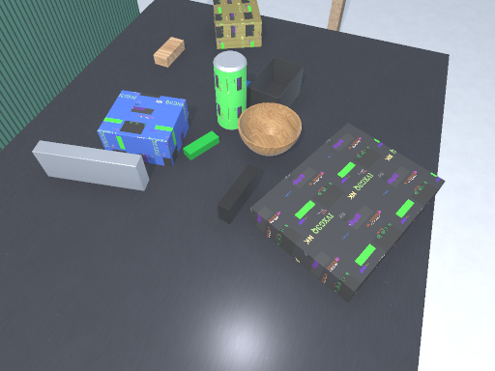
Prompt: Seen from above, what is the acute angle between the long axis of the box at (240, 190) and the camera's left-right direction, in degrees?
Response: About 59 deg.

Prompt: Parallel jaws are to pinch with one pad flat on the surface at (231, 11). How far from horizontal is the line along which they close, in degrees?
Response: About 90 deg.

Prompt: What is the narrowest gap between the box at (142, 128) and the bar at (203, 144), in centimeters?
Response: About 0.9 cm.

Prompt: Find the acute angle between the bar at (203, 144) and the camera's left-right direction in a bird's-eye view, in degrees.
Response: About 42 deg.

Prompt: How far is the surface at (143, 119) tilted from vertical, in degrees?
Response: About 90 deg.

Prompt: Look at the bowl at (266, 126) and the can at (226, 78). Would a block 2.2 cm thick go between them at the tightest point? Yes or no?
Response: No.

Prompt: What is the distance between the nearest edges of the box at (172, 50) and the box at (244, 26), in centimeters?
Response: About 7.1 cm.

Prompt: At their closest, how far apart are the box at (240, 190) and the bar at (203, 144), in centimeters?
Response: About 9.5 cm.

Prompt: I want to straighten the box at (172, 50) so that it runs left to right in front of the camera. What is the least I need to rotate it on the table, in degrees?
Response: About 66 deg.

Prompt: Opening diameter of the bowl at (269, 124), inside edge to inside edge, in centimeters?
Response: About 10.0 cm.

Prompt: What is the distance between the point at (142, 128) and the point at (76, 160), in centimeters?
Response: About 11.0 cm.

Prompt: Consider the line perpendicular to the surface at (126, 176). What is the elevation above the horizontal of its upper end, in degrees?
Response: About 0 deg.

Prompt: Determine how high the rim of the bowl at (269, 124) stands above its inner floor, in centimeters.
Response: About 4.9 cm.

